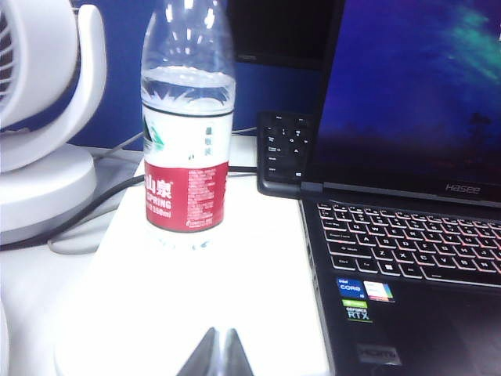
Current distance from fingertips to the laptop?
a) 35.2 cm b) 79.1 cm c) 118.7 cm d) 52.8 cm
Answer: a
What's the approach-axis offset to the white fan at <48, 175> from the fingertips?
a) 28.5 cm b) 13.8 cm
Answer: a
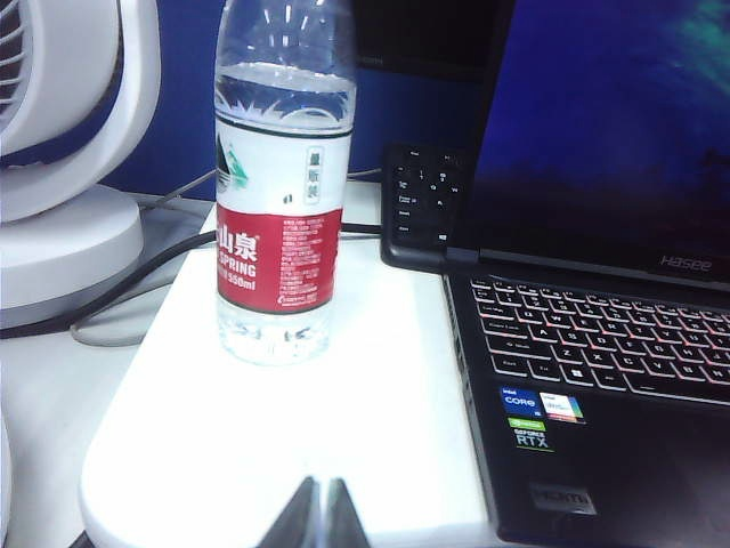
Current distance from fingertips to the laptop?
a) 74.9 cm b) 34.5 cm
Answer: b
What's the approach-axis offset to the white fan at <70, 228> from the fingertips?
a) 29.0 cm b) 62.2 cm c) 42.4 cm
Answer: a
